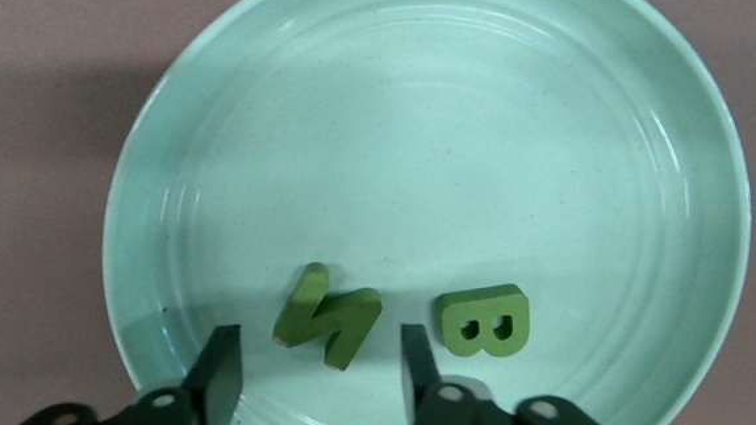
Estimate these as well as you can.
**Need to align with the pale green plate at column 430, row 116: what's my horizontal and vertical correction in mm?**
36 to the right, 74 up

**how far is the small green letter at column 485, row 319 away from the gripper tips
Report lengths in mm. Just the number.**
59

**How much approach distance remains between the fingertips and the pale green plate at column 430, row 116 in mm? Just the number.**
9

